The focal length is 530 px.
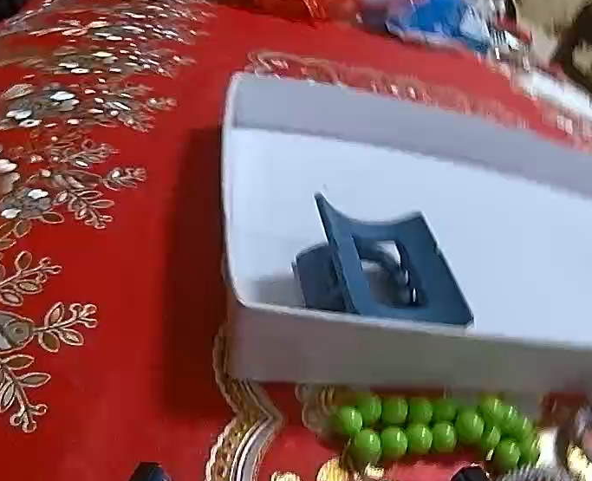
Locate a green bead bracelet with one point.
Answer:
(432, 428)

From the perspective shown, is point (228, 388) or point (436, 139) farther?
point (436, 139)

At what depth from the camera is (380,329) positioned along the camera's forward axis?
0.156 metres

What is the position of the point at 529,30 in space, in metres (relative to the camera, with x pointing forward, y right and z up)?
(2.637, 1.263, 1.229)

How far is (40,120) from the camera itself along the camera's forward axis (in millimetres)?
303

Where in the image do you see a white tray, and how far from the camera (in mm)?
(402, 354), 165 mm

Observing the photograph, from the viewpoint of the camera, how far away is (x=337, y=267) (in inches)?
6.84

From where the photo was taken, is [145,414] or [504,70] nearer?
[145,414]

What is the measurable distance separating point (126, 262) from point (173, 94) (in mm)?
190

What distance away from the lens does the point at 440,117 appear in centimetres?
34.4

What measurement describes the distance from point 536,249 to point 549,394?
4.55 inches

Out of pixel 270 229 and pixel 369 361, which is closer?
pixel 369 361

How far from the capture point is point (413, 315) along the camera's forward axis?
0.577ft

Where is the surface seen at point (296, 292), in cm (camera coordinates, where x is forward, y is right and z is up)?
(21.0, 0.0, -2.0)

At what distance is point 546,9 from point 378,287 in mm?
3034

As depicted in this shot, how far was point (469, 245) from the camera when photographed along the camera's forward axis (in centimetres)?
26.9

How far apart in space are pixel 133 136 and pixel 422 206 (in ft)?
0.552

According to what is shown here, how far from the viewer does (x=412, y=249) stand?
0.201m

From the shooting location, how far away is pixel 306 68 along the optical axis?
1.541 ft
